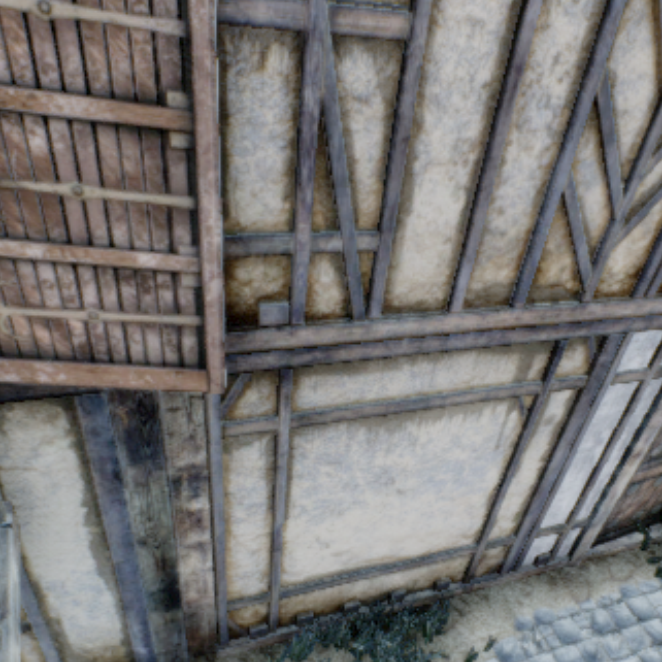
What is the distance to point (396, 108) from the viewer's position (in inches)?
117

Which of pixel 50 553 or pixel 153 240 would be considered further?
pixel 50 553

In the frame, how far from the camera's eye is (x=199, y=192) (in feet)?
8.17

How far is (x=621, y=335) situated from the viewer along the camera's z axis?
4.21 metres

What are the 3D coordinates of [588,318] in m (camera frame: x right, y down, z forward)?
(1.60, -0.06, 4.00)

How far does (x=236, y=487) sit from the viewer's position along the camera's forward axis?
13.1ft

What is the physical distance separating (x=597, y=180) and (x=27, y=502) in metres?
3.40

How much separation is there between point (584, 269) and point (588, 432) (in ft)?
5.26

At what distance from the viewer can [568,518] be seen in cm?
549

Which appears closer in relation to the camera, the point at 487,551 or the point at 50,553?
the point at 50,553

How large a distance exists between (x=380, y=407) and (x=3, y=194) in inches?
86.3

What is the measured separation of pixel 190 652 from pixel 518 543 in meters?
2.86

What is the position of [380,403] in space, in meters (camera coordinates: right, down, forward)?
(0.31, 0.45, 3.93)

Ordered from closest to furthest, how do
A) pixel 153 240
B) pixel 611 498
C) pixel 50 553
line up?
pixel 153 240 → pixel 50 553 → pixel 611 498

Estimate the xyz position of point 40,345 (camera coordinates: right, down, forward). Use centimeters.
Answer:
(-114, 9, 283)

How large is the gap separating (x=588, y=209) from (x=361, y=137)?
4.51 ft

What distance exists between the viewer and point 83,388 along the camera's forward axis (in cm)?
321

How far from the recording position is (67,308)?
2.73 meters

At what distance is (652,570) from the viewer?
6.01 m

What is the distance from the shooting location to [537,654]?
516 centimetres

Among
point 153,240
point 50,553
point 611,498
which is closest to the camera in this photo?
point 153,240

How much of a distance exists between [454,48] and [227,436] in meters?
2.18

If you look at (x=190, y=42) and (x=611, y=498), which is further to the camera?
(x=611, y=498)
